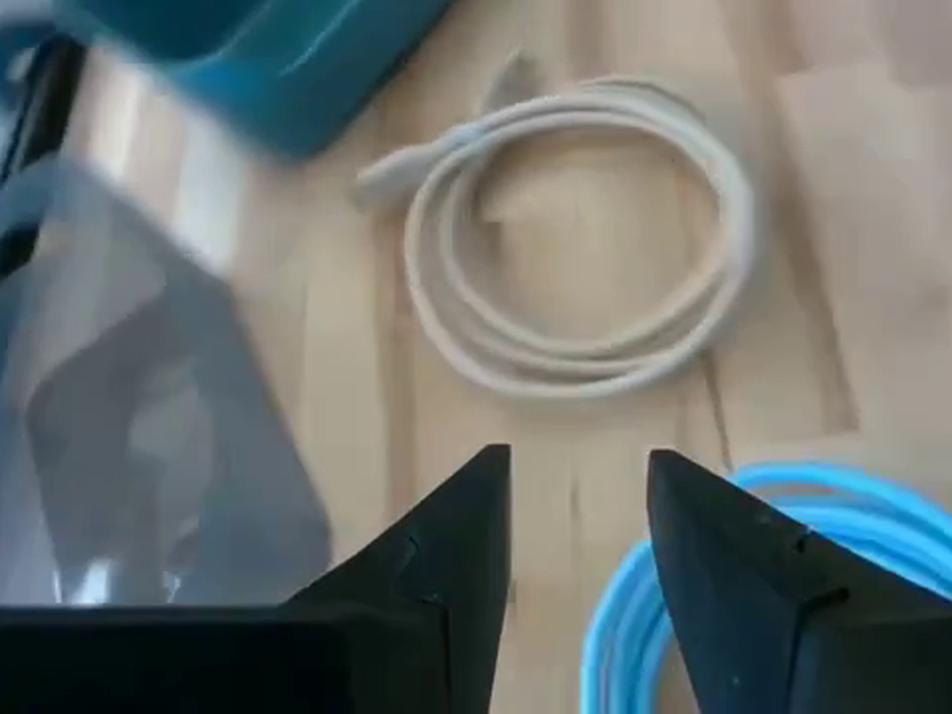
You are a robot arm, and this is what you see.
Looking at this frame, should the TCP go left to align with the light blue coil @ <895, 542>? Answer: No
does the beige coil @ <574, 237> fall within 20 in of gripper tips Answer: Yes
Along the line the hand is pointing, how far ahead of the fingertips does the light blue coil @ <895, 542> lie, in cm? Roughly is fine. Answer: 7
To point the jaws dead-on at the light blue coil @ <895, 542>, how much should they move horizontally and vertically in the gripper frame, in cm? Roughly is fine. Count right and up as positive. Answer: 10, -6
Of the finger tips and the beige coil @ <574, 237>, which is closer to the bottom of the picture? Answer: The finger tips
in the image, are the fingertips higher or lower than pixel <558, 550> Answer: Higher
